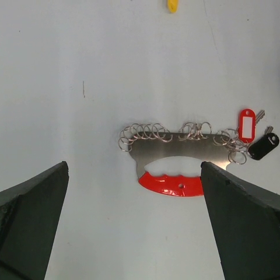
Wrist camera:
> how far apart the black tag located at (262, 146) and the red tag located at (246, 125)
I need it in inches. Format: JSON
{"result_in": 1.5}
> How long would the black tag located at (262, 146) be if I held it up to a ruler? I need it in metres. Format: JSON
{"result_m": 0.049}
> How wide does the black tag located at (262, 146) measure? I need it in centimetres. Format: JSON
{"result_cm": 2.2}
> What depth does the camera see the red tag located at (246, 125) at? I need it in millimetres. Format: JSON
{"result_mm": 319}
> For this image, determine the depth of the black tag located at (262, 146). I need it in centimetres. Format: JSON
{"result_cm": 31.4}
